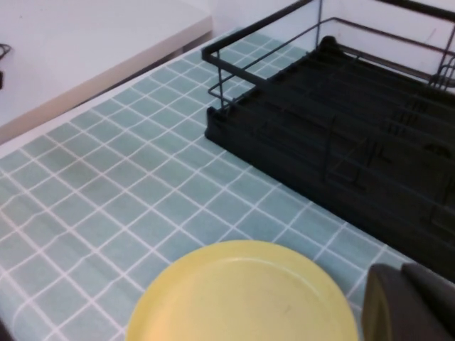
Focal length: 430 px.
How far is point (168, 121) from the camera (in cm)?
63.6
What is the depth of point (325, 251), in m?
0.448
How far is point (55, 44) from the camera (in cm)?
81.6
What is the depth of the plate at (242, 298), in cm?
40.3
